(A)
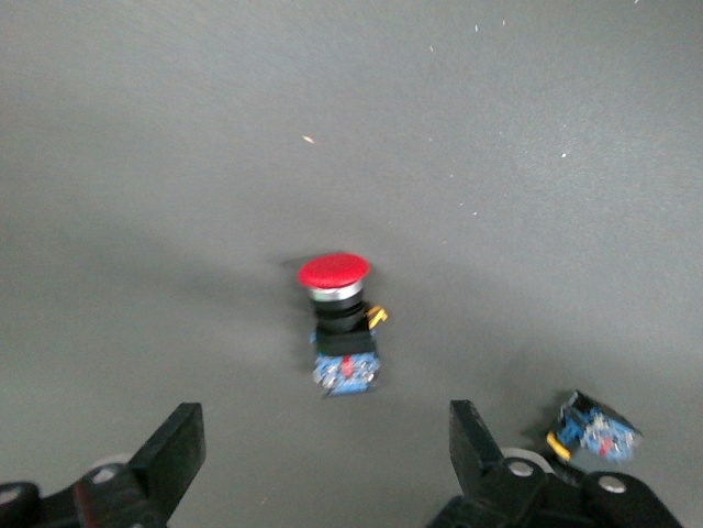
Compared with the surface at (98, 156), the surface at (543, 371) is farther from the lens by 1.8 inches.
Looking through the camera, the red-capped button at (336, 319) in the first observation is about 9.0 inches away.
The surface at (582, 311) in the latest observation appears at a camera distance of 10.4 inches.
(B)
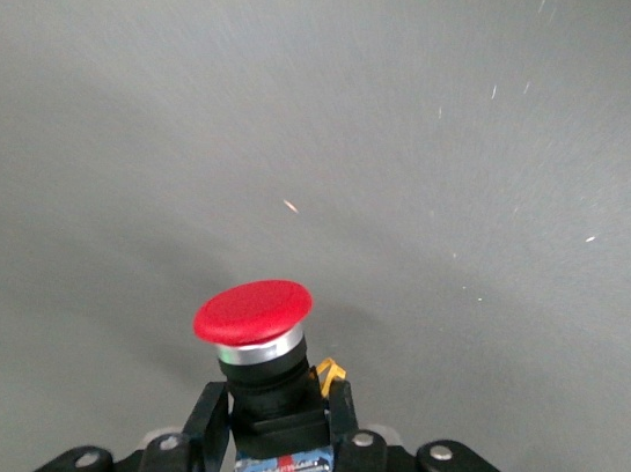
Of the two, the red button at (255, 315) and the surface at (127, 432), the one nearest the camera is the red button at (255, 315).
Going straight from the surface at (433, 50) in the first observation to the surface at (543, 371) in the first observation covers 8.1 inches.
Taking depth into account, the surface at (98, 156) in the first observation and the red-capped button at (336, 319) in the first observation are 6.1 inches apart.
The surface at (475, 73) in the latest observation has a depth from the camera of 8.0 inches.
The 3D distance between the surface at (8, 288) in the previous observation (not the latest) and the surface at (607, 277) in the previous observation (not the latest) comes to 14.1 inches.
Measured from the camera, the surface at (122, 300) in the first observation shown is 9.9 inches away.
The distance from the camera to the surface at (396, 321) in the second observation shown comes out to 8.8 inches.
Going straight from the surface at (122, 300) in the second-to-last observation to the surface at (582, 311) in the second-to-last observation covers 11.1 inches.
